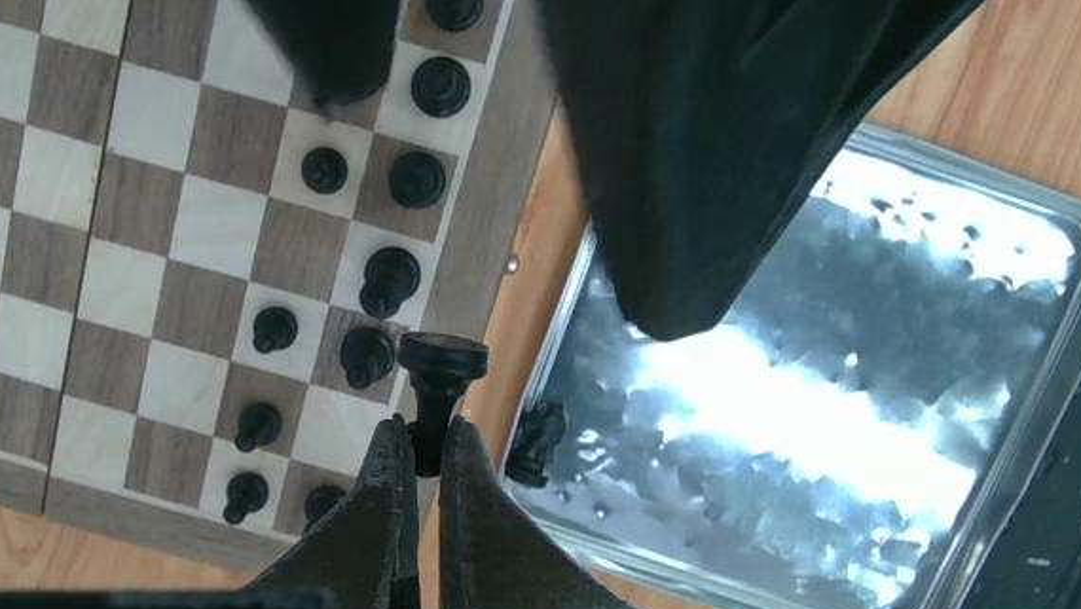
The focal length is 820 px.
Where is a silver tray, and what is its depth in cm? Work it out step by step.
Location: (789, 469)
Edges: (723, 608), (900, 136)
Size in the image = √((900 − 723)² + (608 − 136)²) = 504 px
True size ≈ 19.2 cm
Distance = focal length × true size ÷ size in the image = 820 × 19.2 ÷ 504 = 31.2 cm
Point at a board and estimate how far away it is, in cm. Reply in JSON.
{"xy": [31, 213], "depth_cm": 28.8}
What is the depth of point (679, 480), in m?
0.321
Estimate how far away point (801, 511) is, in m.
0.322
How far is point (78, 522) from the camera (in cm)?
31.7
